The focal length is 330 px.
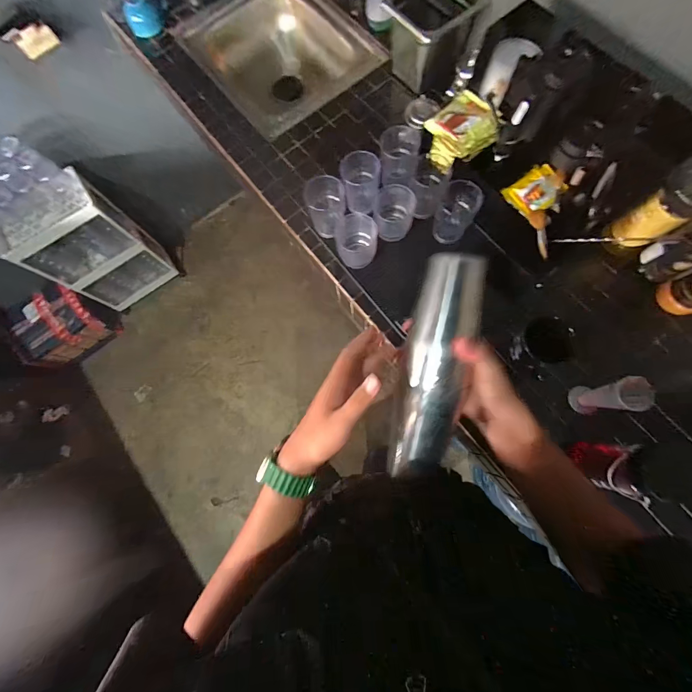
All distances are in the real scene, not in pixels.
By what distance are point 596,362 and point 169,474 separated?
1.684 metres

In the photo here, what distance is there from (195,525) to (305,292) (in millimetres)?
1151

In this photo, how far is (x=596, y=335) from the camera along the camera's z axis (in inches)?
29.75

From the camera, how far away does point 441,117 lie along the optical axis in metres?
0.672

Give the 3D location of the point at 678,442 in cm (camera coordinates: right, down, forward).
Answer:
(64.2, 18.6, 63.8)

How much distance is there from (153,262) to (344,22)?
4.198 ft

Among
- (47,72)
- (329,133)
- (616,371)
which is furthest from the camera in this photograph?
(47,72)

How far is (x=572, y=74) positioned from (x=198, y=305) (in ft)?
5.327

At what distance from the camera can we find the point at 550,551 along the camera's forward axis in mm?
385

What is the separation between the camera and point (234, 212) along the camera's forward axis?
6.080 feet

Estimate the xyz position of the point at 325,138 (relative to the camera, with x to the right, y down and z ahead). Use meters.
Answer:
(-0.053, -0.539, 0.859)

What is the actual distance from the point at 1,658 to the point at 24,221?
1.317m

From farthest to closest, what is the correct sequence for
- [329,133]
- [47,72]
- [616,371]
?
[47,72] > [329,133] > [616,371]

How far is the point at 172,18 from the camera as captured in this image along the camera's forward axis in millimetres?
1007

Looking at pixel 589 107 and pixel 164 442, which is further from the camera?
pixel 164 442

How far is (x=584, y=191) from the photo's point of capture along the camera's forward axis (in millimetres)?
608

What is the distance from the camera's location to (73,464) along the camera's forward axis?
1.599 m

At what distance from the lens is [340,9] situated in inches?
38.45

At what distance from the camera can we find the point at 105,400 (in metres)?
1.589

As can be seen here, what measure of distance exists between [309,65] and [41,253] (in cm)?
122.9

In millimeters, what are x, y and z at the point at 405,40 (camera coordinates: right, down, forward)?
(137, -704, 763)

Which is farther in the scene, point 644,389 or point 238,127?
point 238,127

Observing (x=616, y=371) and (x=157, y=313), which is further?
(x=157, y=313)
